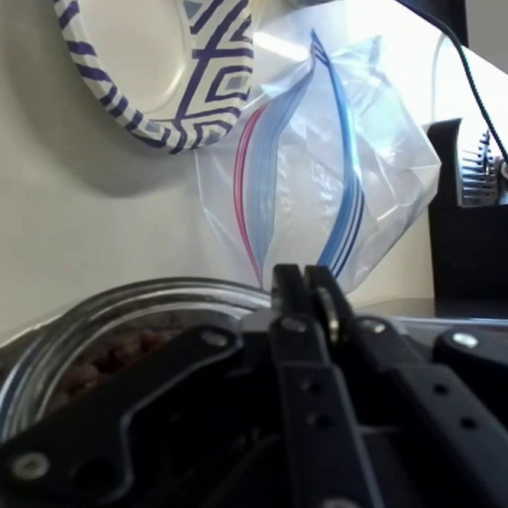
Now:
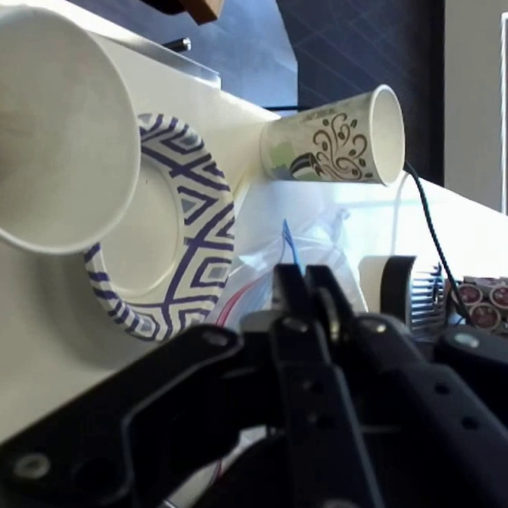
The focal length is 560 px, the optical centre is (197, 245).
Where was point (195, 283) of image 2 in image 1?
[210, 97]
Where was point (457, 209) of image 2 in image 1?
[499, 85]
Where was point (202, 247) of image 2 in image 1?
[215, 58]
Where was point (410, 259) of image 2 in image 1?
[455, 122]
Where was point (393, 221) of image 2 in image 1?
[430, 87]
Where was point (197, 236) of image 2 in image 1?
[208, 46]
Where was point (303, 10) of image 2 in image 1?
out of view
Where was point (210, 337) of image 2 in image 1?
on the gripper
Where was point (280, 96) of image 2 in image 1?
hidden
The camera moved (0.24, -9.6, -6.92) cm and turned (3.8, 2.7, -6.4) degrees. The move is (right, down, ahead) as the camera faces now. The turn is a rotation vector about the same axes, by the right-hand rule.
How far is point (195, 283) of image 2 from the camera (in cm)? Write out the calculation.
Match in image 1: (210, 97)
Lens distortion: small
With the camera's turn undone = (210, 97) rotated by (-3.8, -2.7, 6.4) degrees = (198, 137)
Disparity in y = 137 - 283 = -146 px
Pixels from centre = 137 - 245 = -108 px
Depth = (focal length * move down - pixels from centre * move ahead) / disparity = (560 * (-9.6) - (-108) * (-6.92)) / (-146) = (-5376 - 747.36) / (-146) = -6123.36 / (-146) = 41.9 cm
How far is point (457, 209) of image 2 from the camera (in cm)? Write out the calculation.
Match in image 1: (499, 85)
Lens distortion: small
With the camera's turn undone = (499, 85) rotated by (-3.8, -2.7, 6.4) degrees = (475, 159)
Disparity in y = 159 - 209 = -50 px
Pixels from centre = 159 - 245 = -86 px
Depth = (focal length * move down - pixels from centre * move ahead) / disparity = (560 * (-9.6) - (-86) * (-6.92)) / (-50) = (-5376 - 595.12) / (-50) = -5971.12 / (-50) = 119.4 cm
